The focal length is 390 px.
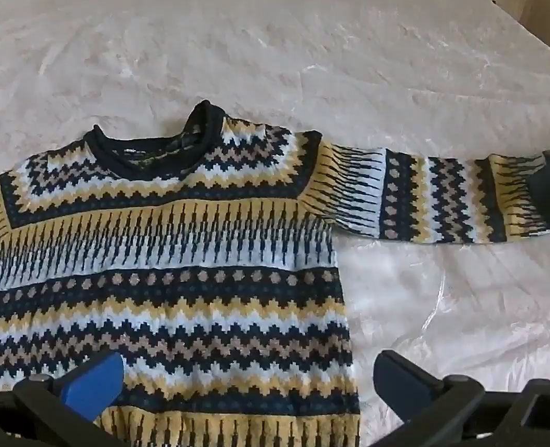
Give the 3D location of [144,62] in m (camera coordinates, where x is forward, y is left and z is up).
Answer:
(0.632, 0.230, 0.299)

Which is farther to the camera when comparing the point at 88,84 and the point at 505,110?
the point at 88,84

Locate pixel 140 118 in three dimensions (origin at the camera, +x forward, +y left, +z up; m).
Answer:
(0.528, 0.193, 0.158)

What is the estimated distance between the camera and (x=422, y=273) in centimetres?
38.0

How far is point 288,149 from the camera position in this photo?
0.477 m

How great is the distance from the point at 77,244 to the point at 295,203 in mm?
246

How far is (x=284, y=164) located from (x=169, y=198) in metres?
0.141

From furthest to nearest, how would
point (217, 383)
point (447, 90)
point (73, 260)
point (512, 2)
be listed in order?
point (512, 2) > point (447, 90) > point (73, 260) > point (217, 383)

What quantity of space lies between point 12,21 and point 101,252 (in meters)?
0.983

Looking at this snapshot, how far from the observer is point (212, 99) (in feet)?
1.768

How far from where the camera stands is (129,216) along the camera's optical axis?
0.414m

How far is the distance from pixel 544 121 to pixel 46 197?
2.239 feet

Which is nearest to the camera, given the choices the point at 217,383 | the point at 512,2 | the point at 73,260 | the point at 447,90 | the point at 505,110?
the point at 217,383

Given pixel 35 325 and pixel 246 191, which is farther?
pixel 246 191

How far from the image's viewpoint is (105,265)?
0.370 metres

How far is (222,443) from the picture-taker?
270 mm

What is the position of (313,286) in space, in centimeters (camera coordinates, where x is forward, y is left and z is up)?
(36.4, -3.7, -6.0)

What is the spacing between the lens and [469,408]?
0.071 metres

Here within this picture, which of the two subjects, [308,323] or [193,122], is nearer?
[308,323]

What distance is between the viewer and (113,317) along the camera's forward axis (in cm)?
32.8

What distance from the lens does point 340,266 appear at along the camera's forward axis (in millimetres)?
384

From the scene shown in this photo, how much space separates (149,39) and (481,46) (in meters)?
0.702

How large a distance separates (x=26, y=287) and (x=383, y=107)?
1.715 ft
